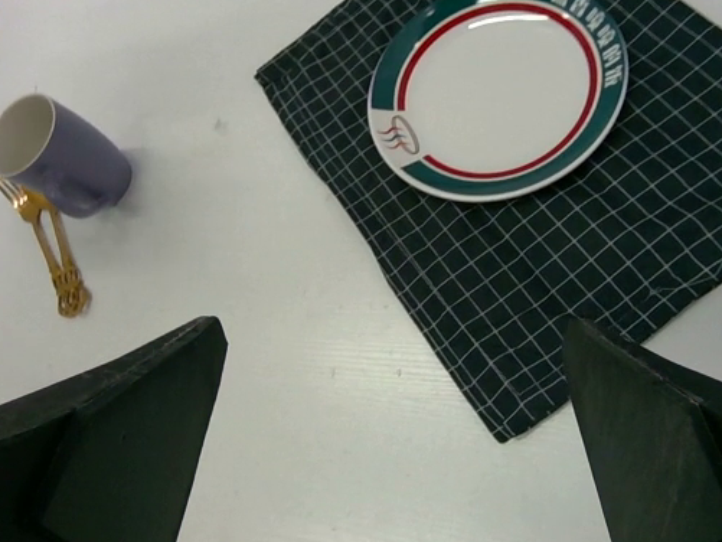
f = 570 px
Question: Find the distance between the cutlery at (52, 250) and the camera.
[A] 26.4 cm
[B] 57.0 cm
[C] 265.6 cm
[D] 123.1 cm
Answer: [B]

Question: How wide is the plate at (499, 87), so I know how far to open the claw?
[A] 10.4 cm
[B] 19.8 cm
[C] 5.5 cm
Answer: [B]

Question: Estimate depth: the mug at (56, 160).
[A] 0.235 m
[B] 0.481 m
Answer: [B]

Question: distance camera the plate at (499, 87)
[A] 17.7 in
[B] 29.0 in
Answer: [A]

